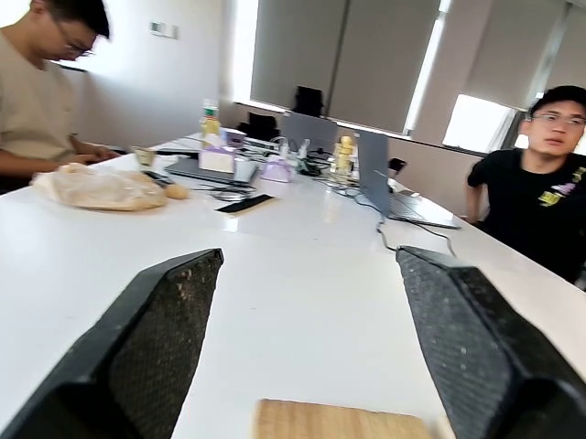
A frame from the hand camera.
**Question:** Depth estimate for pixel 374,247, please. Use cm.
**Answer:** Roughly 59.2 centimeters.

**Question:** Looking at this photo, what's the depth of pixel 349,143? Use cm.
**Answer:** Roughly 106.1 centimeters.

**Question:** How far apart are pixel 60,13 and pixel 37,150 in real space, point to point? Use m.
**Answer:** Roughly 0.404 meters.

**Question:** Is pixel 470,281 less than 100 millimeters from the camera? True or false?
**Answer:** True.

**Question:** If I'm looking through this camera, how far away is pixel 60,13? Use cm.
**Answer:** Roughly 74.9 centimeters.

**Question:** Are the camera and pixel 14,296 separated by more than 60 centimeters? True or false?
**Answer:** False.

